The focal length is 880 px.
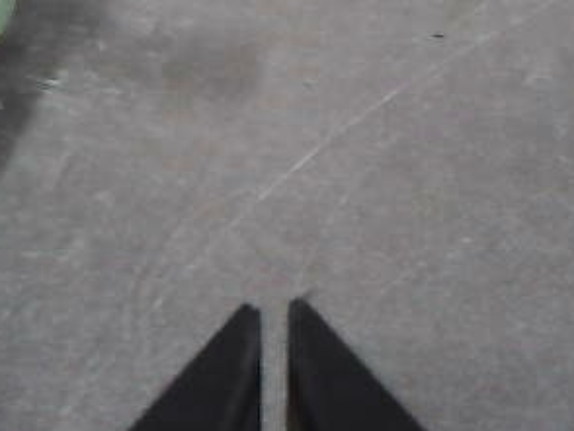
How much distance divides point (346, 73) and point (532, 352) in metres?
0.173

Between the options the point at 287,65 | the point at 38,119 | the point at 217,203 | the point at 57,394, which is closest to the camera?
the point at 57,394

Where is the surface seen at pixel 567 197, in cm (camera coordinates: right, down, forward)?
(11.0, -0.7, 35.1)

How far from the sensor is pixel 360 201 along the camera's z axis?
1.105ft

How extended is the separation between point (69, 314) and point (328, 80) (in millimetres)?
179

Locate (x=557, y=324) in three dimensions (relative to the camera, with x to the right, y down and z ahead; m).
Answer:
(0.089, 0.036, 0.298)

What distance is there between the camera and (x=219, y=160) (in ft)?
1.142

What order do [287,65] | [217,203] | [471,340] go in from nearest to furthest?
[471,340], [217,203], [287,65]

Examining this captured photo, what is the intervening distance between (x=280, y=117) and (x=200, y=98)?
0.037 metres

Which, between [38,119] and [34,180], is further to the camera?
[38,119]

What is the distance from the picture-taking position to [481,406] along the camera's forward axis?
0.883 feet

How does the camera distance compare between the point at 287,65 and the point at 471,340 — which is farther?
the point at 287,65

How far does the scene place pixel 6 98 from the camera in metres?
0.367

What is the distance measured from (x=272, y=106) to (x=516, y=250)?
0.122 meters

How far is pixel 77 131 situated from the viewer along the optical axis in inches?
13.92

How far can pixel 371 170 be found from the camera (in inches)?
13.91

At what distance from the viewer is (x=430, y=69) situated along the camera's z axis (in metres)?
0.422

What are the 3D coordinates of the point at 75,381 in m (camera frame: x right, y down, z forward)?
(-0.061, 0.048, 0.261)

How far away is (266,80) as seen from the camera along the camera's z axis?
0.399 meters

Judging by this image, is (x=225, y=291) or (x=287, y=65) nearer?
(x=225, y=291)

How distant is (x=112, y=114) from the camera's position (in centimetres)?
36.6

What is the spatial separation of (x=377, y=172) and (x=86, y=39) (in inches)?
6.27

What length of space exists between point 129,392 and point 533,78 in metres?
0.259
